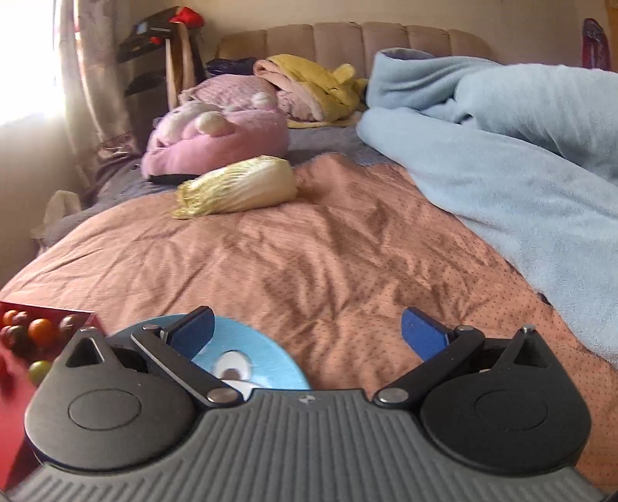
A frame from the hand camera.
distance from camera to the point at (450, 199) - 32.0cm.
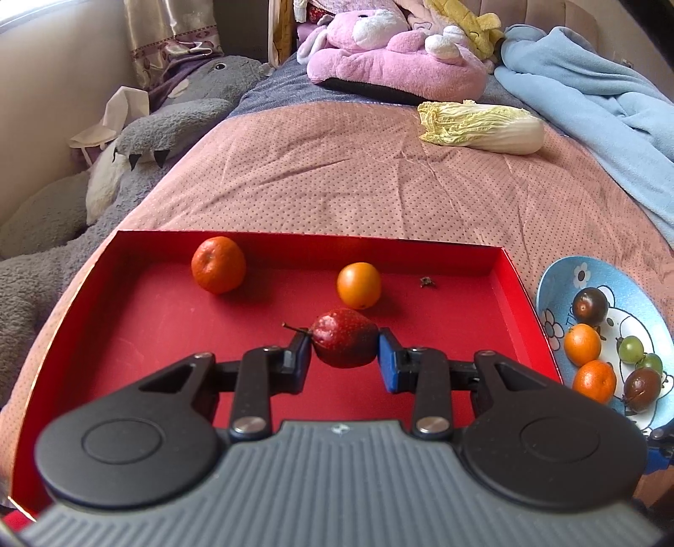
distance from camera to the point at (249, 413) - 6.5cm.
